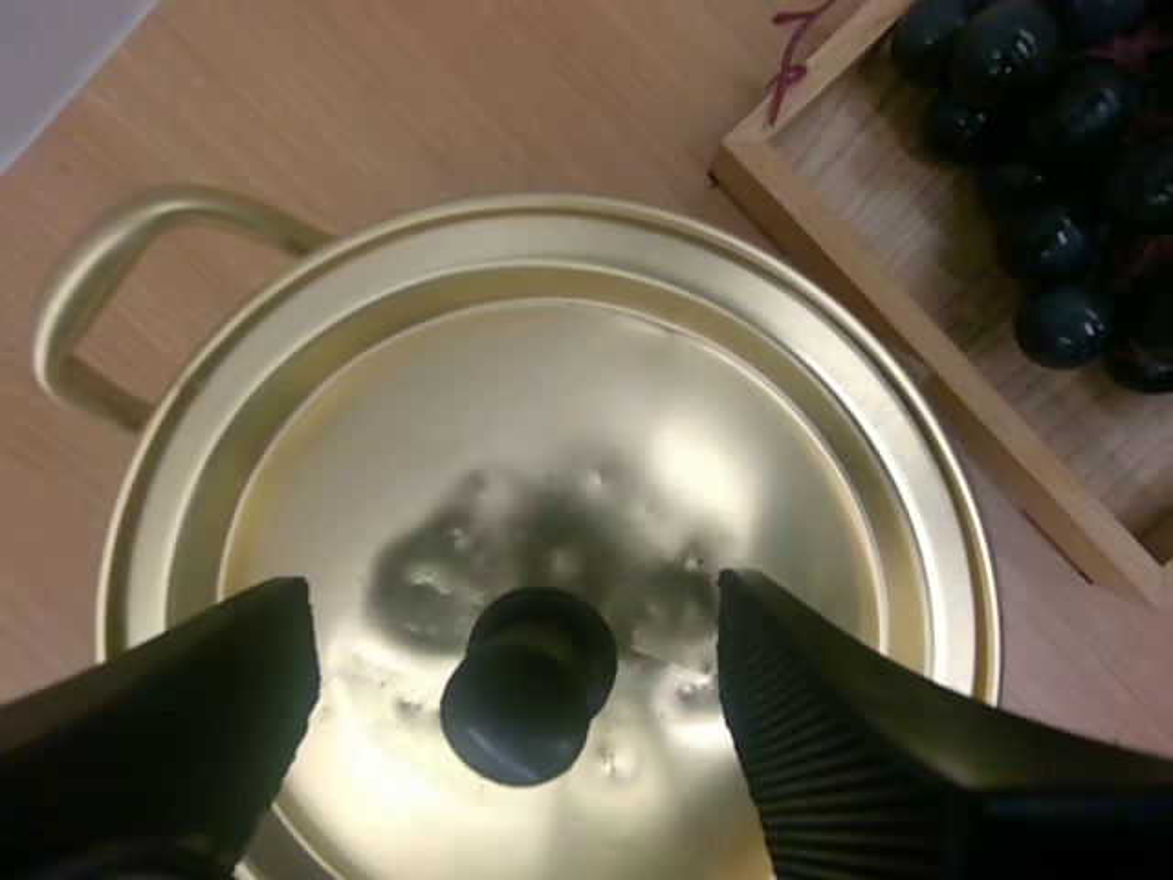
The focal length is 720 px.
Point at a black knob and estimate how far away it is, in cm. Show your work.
Position in the image: (532, 682)
Edge pixels: (483, 776), (573, 596)
Apparent size = √((573 - 483)² + (776 - 596)²) = 201 px
True size ≈ 3.3 cm
Depth = focal length · true size / apparent size = 720 · 3.3 / 201 = 11.8 cm
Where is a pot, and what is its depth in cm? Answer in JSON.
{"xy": [734, 468], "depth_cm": 13.4}
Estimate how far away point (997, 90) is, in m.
0.153
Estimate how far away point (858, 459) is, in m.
0.133
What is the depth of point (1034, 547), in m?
0.201
